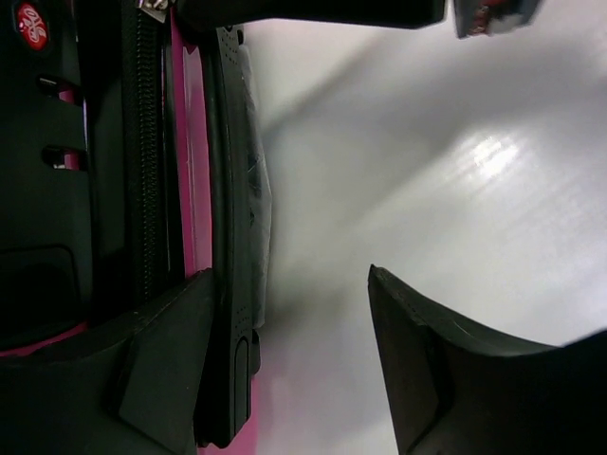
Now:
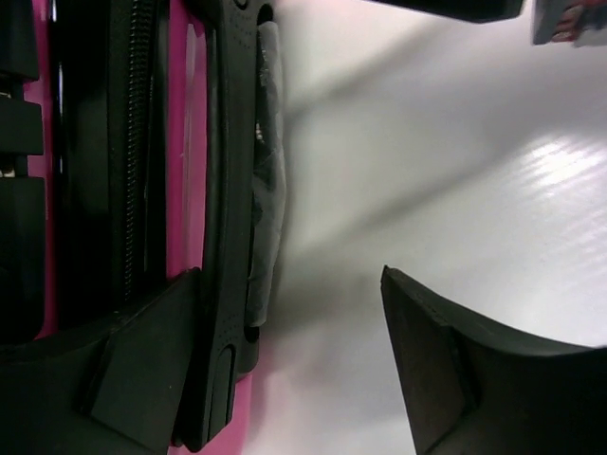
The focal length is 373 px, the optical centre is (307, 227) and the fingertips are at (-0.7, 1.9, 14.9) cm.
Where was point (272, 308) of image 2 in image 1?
[268, 313]
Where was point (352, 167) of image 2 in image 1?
[323, 174]
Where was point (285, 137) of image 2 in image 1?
[264, 150]
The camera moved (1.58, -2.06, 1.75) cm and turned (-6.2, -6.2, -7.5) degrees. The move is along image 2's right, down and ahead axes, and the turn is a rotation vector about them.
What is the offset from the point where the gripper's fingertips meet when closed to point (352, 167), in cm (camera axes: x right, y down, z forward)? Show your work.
In image 1: (323, 174)
Lens distortion: small
Without the rotation = (323, 174) rotated by (6.2, 6.2, 7.5) degrees = (374, 137)
Parallax in y = 137 − 167 = -30 px
Pixels from centre = 137 − 227 = -90 px
Depth = (focal length × move down − pixels from centre × move ahead) / parallax = (373 × (-2.06) − (-90) × 1.75) / (-30) = (-768.38 − (-157.5)) / (-30) = -610.88 / (-30) = 20.4 cm
Right of the camera = (x − centre x) × depth / focal length = (352 − 307) × 20.4 / 373 = 2.5 cm
Down from the camera = (y − centre y) × depth / focal length = (167 − 227) × 20.4 / 373 = -3.3 cm
From the fingertips = (right, down, depth) − fingertips = (2.5, -3.3, 20.4) − (-0.7, 1.9, 14.9) = (3.2, -5.2, 5.5) cm
Between the fingers? no
